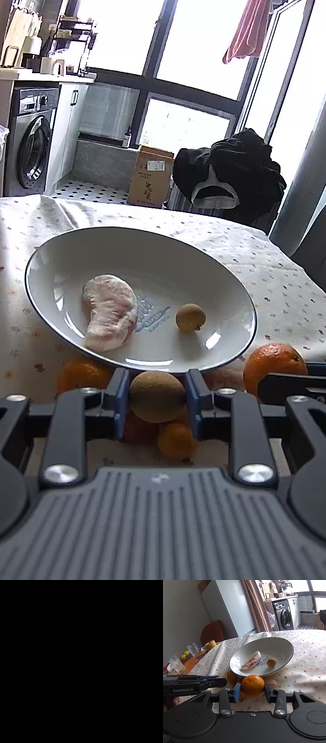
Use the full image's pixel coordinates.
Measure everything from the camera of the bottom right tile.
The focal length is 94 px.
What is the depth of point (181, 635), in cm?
101.6
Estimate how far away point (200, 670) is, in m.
0.418
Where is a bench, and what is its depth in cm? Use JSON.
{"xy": [319, 660], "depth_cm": 22.4}
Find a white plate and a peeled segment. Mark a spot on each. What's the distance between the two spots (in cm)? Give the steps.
White plate: pixel (291, 654), depth ≈ 23.6 cm
Peeled segment: pixel (271, 682), depth ≈ 21.2 cm
Offset across the image ≈ 9.1 cm
Depth offset = 23.6 − 21.2 = 2.4 cm
Straight-line distance = √(offset across the image² + depth offset²) = √(9.1² + 2.4²) = 9.4 cm
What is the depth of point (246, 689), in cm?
12.5
